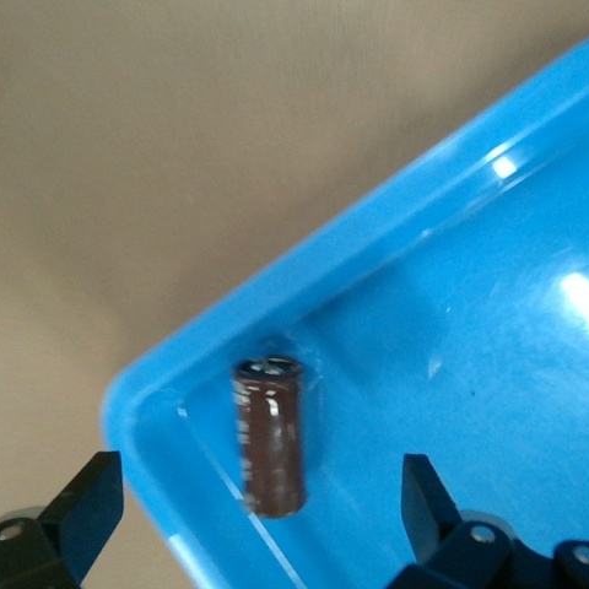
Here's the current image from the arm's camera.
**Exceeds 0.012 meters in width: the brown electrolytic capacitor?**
Yep

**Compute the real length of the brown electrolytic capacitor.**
0.065 meters

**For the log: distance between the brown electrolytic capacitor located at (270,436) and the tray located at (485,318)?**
0.093 meters

